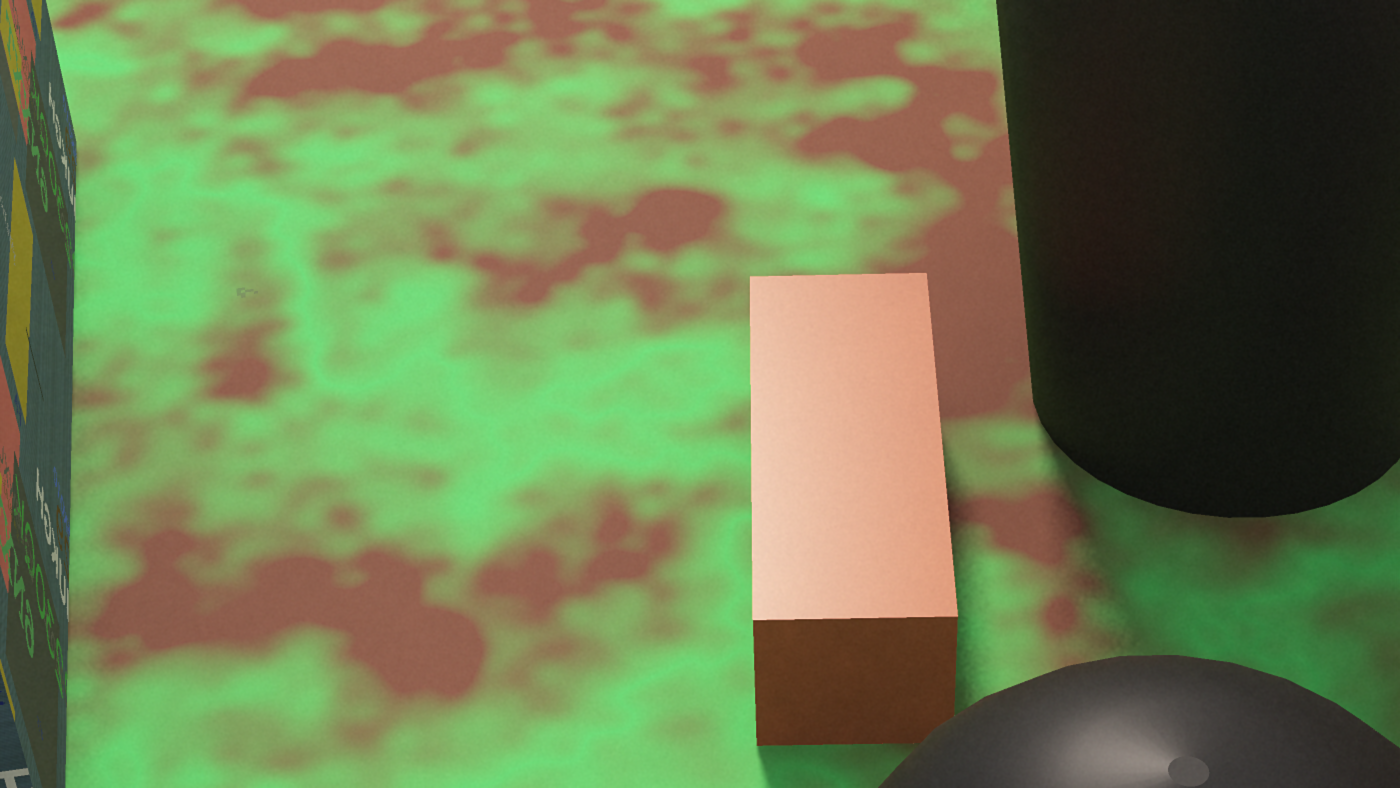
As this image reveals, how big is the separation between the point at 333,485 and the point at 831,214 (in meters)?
0.090

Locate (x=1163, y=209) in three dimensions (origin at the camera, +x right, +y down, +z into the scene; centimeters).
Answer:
(5.4, -2.2, 32.0)

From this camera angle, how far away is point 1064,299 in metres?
0.344

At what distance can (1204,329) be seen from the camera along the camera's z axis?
0.331m

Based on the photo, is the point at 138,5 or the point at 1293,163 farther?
the point at 138,5

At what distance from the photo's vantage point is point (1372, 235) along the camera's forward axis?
0.320 meters

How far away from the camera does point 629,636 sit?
34.1 centimetres

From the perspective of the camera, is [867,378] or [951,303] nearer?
[867,378]

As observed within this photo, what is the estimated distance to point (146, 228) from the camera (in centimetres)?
41.1

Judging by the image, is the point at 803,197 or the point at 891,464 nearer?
the point at 891,464

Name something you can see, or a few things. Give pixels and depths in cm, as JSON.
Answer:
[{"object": "block", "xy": [848, 513], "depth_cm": 32.6}]

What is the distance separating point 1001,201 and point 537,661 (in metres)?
0.115

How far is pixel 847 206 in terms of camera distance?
41.0 centimetres

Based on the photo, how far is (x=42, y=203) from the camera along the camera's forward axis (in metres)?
0.375

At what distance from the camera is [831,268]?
39.8 centimetres

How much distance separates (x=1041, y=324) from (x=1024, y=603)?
0.122ft

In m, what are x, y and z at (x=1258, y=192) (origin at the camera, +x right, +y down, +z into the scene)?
(0.064, -0.023, 0.314)
